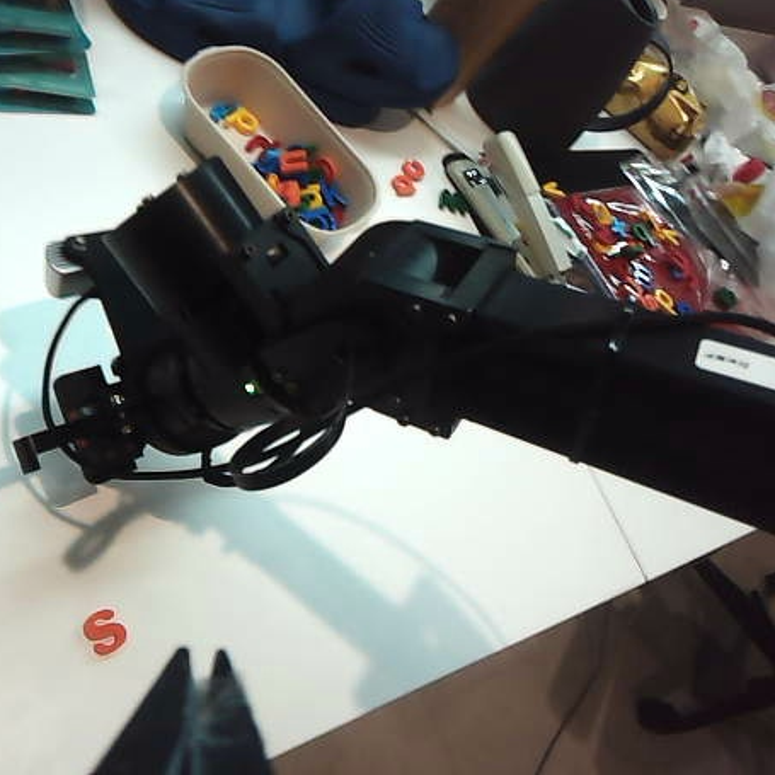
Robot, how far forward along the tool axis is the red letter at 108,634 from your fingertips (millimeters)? About 244 millimeters, forward only.
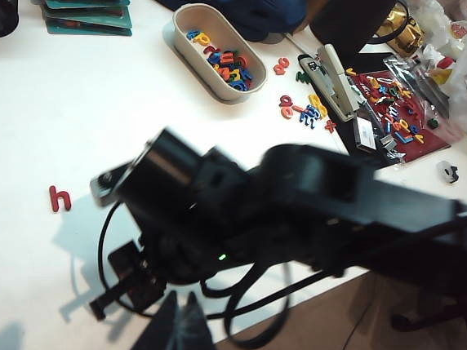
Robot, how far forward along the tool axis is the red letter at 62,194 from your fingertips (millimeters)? About 303 millimeters, forward only.
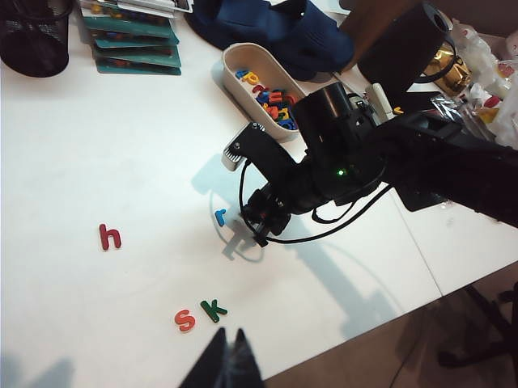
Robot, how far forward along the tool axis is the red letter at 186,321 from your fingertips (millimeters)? About 245 millimeters, forward only.
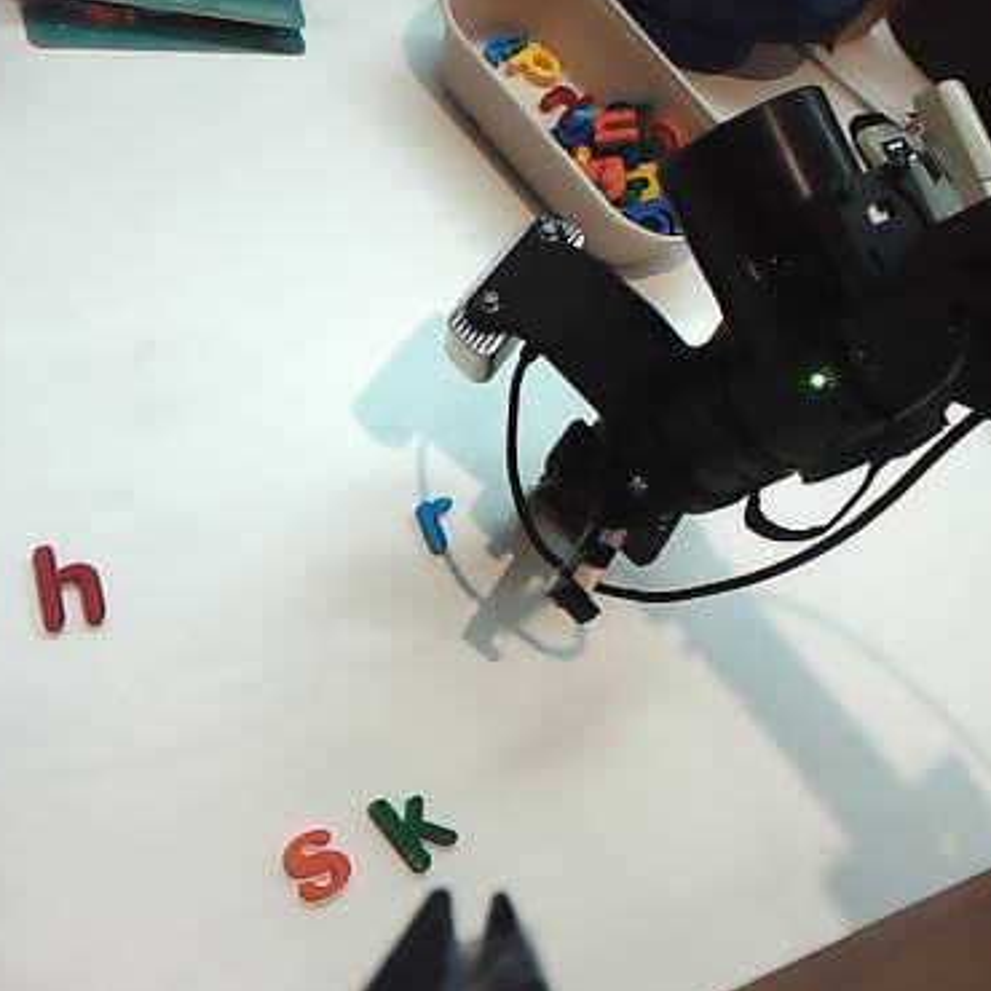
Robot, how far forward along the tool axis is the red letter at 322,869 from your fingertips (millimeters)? About 245 millimeters, forward only.
